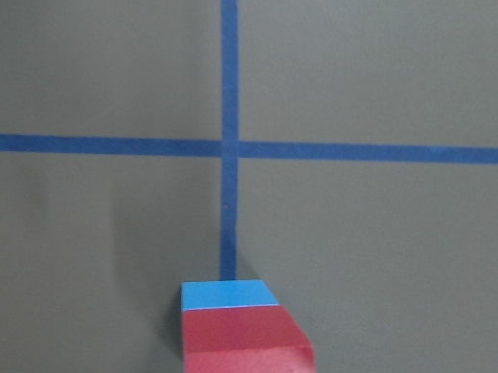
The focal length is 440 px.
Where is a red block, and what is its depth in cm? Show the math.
Position in the image: (242, 351)
Opposite edges: (184, 351), (312, 351)
Size in the image = 312 - 184 = 128 px
Actual size ≈ 5.0 cm
Distance from the camera = focal length × actual size / size in the image = 440 × 5.0 / 128 = 17.2 cm
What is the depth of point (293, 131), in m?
0.263
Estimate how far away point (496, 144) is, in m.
0.270
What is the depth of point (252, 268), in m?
0.264
